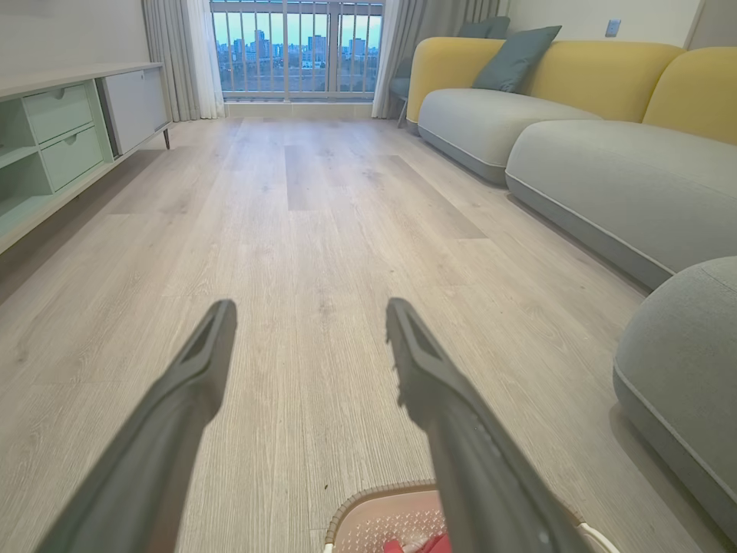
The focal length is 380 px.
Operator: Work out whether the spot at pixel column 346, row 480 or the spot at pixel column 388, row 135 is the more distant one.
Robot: The spot at pixel column 388, row 135 is the farther one.
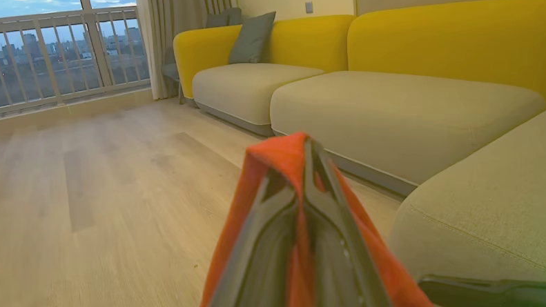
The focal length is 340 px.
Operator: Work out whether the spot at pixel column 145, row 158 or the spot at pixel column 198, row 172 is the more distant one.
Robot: The spot at pixel column 145, row 158 is the farther one.
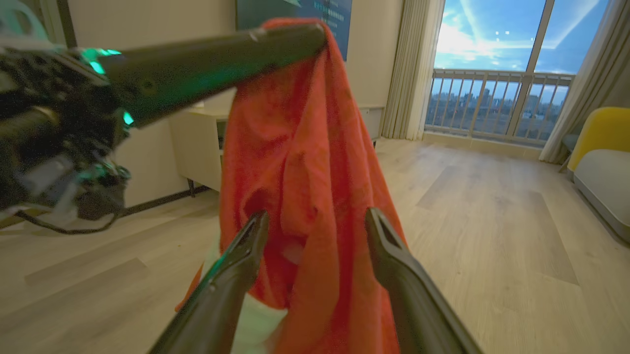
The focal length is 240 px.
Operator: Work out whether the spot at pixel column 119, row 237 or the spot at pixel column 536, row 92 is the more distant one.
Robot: The spot at pixel column 536, row 92 is the farther one.
